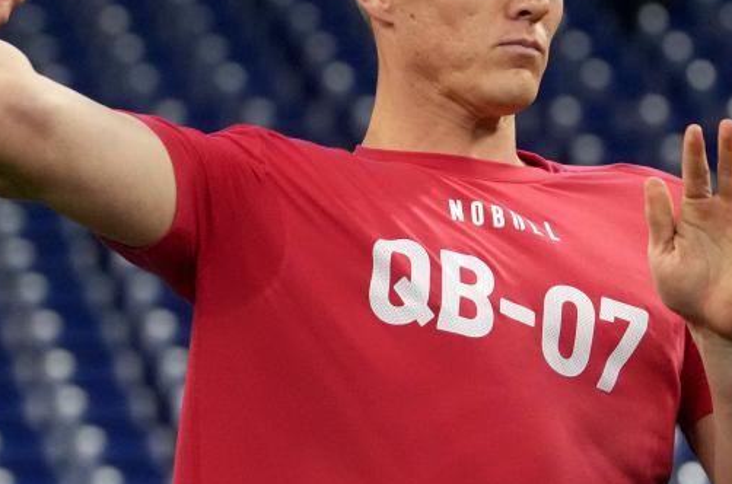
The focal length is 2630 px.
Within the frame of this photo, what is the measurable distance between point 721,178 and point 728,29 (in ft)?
48.1

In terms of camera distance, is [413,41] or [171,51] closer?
[413,41]

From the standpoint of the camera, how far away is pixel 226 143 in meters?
2.76

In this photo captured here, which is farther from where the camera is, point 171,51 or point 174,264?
point 171,51

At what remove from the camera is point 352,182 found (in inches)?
110

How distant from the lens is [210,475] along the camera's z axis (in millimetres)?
2727

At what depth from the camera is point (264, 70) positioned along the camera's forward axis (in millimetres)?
16134

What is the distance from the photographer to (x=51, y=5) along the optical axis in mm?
16709

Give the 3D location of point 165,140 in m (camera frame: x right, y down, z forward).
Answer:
(-0.20, -0.10, 2.68)

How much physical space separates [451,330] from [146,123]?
377 millimetres

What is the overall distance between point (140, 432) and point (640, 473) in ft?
32.7

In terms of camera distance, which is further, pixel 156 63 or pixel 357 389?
pixel 156 63

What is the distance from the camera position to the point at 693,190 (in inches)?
104

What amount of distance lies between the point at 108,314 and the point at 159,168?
11226 mm

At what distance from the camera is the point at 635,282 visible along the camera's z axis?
285cm

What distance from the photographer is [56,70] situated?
15550 millimetres

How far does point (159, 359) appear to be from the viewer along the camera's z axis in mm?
13226

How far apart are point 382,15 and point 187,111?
12.3 m

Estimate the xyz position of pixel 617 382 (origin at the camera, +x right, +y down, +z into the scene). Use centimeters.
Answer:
(27, 15, 278)

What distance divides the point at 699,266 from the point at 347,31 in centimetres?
1423

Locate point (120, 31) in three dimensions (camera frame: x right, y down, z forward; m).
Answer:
(-1.52, -1.31, 16.40)
